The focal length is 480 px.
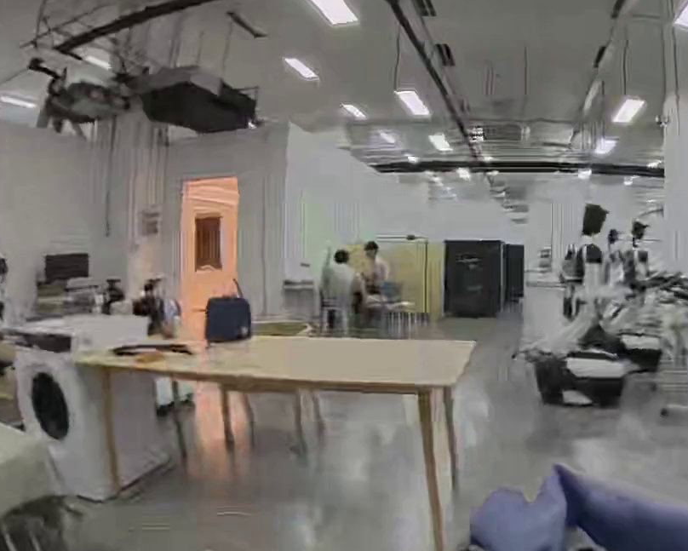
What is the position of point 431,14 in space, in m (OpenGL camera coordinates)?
(1.089, 4.166, -7.020)

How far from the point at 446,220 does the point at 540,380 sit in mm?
4880

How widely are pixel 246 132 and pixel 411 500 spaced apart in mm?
6325

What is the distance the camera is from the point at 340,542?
186.8 centimetres

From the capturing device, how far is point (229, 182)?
292.62 inches

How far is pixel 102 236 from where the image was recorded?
7.222m

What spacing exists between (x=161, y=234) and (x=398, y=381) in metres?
7.044

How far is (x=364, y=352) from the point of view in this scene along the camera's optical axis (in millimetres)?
2054

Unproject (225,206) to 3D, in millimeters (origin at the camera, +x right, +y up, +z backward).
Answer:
(-1867, 1046, -7491)

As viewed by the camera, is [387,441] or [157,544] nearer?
[157,544]

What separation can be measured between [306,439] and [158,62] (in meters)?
6.374

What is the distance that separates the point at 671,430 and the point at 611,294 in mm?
1090

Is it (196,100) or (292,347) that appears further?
(196,100)

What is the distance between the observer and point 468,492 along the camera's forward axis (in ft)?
7.205

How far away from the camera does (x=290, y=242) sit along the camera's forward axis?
23.437 ft

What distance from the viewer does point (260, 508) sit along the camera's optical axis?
2.197 metres

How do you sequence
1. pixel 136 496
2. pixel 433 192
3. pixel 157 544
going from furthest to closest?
1. pixel 433 192
2. pixel 136 496
3. pixel 157 544

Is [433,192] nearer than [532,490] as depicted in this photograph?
No

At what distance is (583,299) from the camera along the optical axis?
10.655ft

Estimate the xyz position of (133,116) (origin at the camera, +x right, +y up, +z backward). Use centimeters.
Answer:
(-355.5, 250.1, -739.6)

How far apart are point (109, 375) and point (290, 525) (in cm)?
109.2

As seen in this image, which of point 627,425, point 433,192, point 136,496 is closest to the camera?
point 136,496

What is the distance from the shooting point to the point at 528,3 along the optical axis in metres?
6.174
